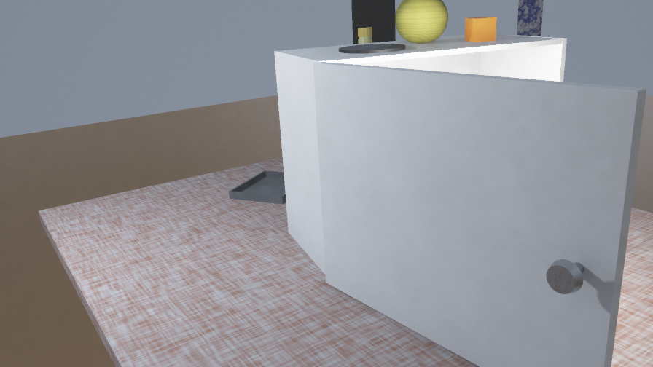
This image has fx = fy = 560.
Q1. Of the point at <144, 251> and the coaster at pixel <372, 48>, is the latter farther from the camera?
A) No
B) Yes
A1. A) No

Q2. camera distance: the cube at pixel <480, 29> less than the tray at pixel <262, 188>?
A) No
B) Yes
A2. B) Yes

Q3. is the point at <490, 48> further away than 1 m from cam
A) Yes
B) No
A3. B) No

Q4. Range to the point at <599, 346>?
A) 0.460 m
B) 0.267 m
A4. A) 0.460 m

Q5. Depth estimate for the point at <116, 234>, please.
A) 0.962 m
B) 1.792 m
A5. A) 0.962 m

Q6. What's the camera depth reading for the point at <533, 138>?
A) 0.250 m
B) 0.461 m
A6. B) 0.461 m

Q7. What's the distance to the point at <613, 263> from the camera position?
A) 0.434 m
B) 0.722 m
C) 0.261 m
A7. A) 0.434 m

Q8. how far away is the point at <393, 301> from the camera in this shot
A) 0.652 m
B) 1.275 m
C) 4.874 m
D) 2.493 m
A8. A) 0.652 m

